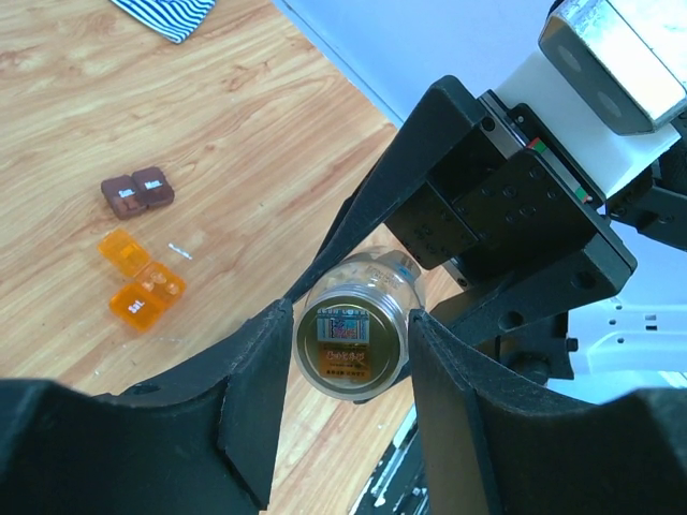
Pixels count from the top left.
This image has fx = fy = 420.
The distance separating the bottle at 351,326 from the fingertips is 0.7 cm.
